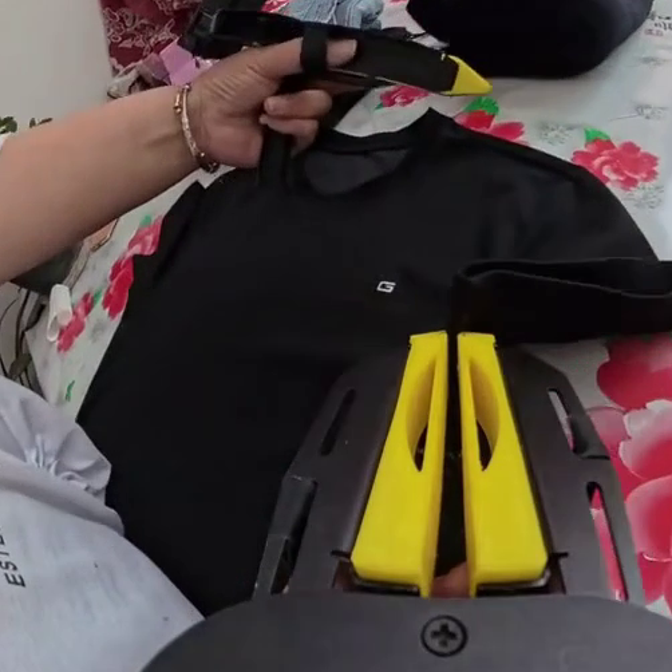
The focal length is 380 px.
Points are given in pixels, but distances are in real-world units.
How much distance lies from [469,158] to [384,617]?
1.531 feet

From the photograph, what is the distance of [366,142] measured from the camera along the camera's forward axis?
1.719ft

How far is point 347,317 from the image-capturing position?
0.386 m

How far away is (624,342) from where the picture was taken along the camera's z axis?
244 millimetres

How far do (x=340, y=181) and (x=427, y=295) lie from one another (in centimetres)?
25.2

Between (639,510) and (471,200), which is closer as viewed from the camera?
(639,510)

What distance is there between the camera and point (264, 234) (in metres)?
0.522

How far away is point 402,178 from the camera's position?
44.7cm

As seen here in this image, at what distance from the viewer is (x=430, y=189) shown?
41.6 cm

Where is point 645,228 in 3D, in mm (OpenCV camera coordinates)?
(291, -109, 272)

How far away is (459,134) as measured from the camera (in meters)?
0.420

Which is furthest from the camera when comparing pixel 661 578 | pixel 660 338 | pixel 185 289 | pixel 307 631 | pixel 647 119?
pixel 185 289

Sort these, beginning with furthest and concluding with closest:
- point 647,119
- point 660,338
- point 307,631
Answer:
point 647,119
point 660,338
point 307,631

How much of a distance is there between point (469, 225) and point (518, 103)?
9.92 inches

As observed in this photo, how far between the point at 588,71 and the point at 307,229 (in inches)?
19.30

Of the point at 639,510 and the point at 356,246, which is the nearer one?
the point at 639,510

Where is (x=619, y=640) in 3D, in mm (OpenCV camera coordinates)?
(38, 44, 32)

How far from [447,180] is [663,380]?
0.317m

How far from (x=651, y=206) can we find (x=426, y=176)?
0.261 metres

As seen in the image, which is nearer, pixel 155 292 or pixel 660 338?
pixel 660 338

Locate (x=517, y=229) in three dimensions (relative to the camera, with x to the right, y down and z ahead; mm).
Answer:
(175, -108, 335)

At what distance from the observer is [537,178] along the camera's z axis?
0.351m

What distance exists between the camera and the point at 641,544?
178 mm
